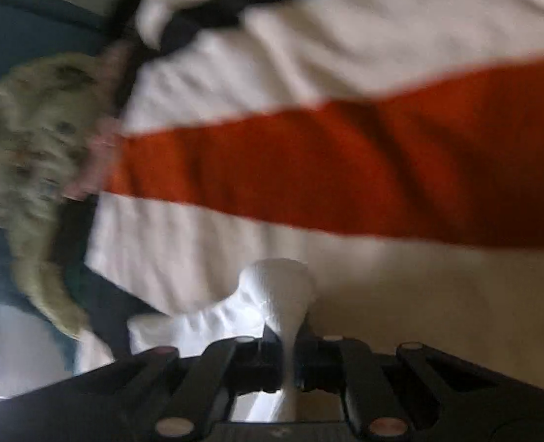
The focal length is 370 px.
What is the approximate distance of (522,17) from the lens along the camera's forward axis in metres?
0.123

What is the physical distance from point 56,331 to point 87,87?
941 mm

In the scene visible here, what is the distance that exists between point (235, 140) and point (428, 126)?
0.555 feet

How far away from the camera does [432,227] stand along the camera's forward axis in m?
0.148

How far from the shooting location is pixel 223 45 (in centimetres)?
33.5

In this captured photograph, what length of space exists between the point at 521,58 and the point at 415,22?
71 mm

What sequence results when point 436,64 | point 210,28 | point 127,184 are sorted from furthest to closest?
point 127,184 > point 210,28 > point 436,64

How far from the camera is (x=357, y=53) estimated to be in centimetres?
20.4

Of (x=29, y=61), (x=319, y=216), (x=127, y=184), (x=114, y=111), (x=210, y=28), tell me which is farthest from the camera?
(x=29, y=61)

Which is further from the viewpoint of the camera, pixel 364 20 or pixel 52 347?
pixel 52 347

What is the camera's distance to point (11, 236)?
1147 mm

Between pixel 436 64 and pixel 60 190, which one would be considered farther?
pixel 60 190

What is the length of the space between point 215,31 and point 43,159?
0.972 metres

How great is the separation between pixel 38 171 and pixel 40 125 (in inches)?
6.13

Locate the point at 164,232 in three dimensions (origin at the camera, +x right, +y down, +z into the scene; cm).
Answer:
(-10.6, 1.1, 34.9)

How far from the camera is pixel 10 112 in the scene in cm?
90.8

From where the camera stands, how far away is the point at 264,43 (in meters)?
0.287

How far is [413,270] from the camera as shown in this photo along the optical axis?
0.151 metres

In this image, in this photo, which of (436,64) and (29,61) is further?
(29,61)

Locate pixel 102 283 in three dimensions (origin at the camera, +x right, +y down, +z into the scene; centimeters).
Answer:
(-22.3, 7.9, 44.1)

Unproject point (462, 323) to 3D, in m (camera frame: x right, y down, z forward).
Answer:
(0.076, 0.040, 0.129)

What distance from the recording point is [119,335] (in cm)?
38.2

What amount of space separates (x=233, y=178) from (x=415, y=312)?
17.7cm
